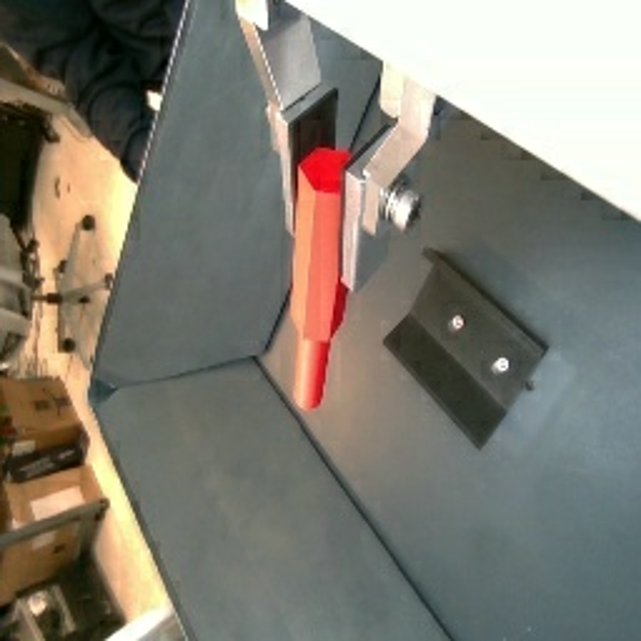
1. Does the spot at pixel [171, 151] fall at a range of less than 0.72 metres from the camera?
yes
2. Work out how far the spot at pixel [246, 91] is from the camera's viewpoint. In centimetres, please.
The camera is 43.9 centimetres from the spot at pixel [246, 91].
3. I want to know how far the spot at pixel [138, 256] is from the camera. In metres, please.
About 0.497 metres from the camera.
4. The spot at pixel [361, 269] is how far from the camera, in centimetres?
13.3 centimetres, roughly.
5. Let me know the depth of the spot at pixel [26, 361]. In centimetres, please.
It's roughly 327.4 centimetres from the lens.
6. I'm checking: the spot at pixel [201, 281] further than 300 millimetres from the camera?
yes
